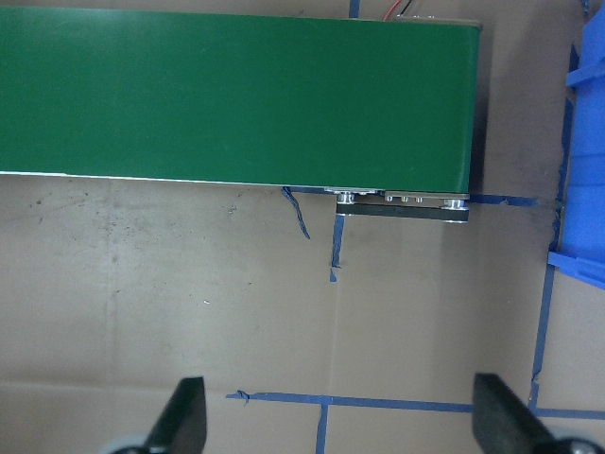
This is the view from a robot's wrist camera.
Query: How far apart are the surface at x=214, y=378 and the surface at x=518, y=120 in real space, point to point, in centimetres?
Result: 43.9 centimetres
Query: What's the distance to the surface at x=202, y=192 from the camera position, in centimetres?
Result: 47.8 centimetres
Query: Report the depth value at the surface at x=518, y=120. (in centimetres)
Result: 47.0 centimetres
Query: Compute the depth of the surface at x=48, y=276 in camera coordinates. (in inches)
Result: 19.2 inches
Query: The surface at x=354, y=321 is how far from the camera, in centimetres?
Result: 49.2 centimetres
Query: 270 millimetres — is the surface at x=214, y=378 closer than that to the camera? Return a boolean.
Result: false
